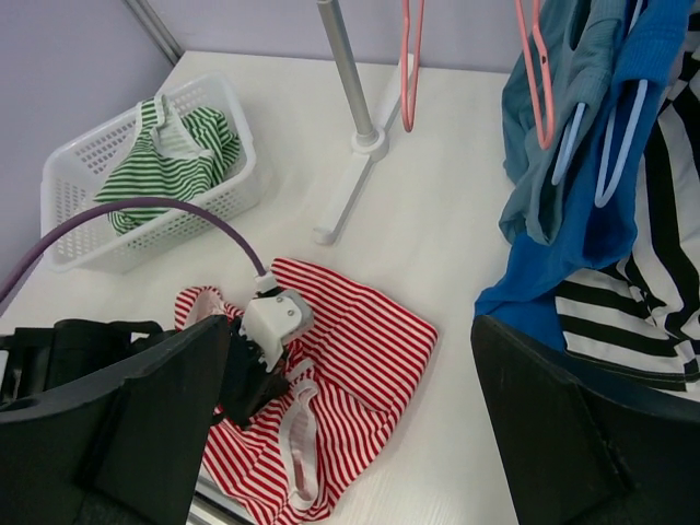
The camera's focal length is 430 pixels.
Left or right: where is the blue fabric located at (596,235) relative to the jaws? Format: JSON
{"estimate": "right"}
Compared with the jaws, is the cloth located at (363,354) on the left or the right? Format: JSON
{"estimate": "right"}
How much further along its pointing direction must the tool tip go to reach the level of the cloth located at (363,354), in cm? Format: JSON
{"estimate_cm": 17.6}
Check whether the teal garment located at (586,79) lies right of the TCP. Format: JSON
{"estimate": true}
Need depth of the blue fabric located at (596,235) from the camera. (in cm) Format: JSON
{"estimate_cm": 35.4}
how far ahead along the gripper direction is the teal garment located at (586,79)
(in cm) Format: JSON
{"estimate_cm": 14.9}
